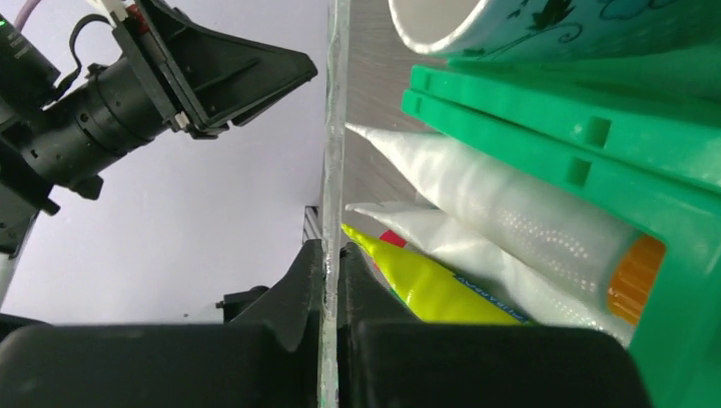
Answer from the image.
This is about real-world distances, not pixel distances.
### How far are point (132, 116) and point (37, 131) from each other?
6.5 centimeters

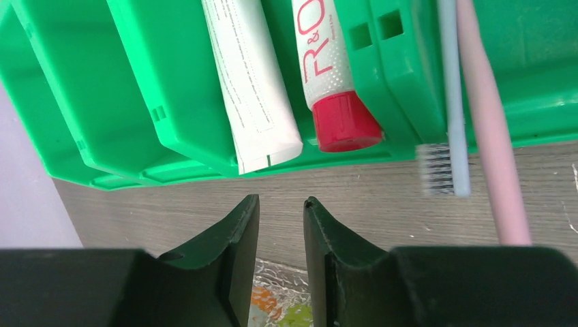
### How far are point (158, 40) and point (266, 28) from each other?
5.6 centimeters

